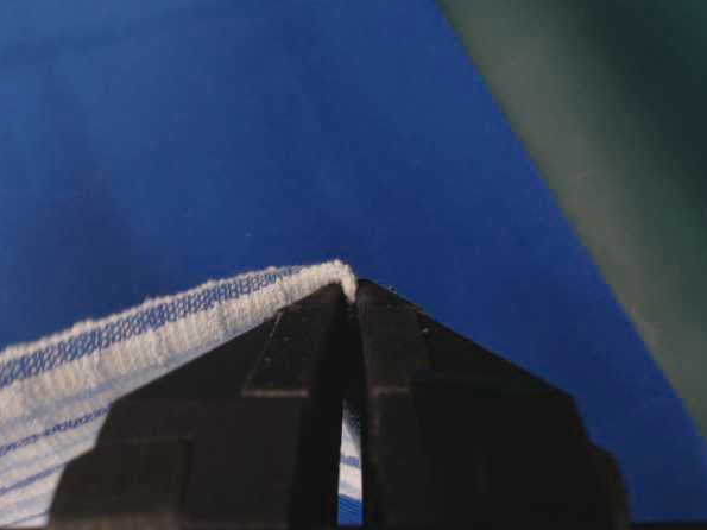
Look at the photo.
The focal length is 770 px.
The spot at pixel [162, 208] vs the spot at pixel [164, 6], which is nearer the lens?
the spot at pixel [162, 208]
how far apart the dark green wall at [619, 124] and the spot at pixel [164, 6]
approx. 23.5 centimetres
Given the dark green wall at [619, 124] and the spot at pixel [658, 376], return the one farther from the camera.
the dark green wall at [619, 124]
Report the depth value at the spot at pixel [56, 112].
approx. 35.0 centimetres
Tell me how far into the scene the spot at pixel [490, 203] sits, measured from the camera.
approx. 35.8 centimetres
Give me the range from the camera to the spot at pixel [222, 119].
approx. 36.1 centimetres
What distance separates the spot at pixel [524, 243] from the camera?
approx. 35.0 centimetres
